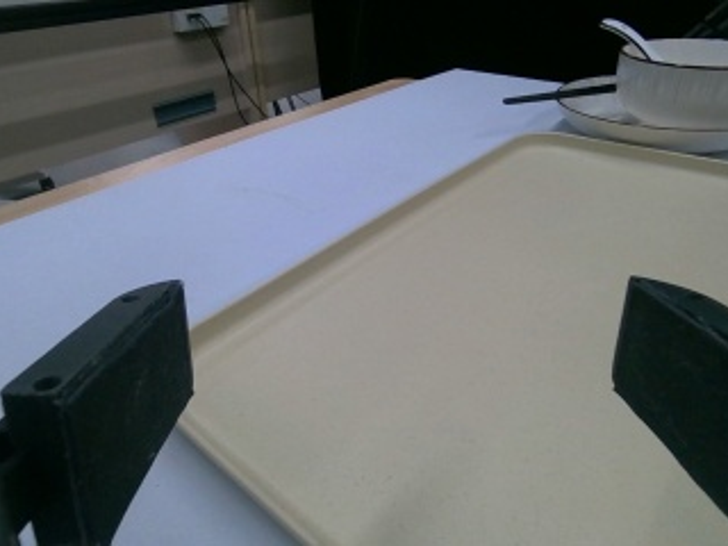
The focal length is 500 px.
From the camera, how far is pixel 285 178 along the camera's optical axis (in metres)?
0.39

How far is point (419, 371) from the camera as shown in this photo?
21.1 cm

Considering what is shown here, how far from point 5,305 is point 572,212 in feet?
1.12

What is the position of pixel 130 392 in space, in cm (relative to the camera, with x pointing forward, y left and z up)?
(7.4, 3.6, -1.8)

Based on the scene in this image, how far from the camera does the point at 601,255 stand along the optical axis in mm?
280

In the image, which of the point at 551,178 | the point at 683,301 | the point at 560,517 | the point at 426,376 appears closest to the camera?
the point at 683,301

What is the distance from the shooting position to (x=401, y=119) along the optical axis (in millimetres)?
515

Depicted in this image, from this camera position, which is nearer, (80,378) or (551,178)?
(80,378)

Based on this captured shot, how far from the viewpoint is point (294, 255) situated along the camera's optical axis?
296 mm

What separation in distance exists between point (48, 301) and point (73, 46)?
1.19 metres

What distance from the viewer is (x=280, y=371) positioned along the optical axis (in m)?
0.21

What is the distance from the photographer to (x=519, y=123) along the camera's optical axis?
1.586ft

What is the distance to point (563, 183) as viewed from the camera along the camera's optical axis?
0.36m

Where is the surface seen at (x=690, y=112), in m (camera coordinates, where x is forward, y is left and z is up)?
(0.372, -0.243, 0.120)

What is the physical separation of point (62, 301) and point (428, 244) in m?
0.21

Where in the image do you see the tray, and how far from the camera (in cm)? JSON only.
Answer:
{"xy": [506, 317], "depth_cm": 23.8}

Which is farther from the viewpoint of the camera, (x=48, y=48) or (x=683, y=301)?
(x=48, y=48)

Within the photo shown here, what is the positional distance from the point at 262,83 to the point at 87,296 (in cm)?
143.8
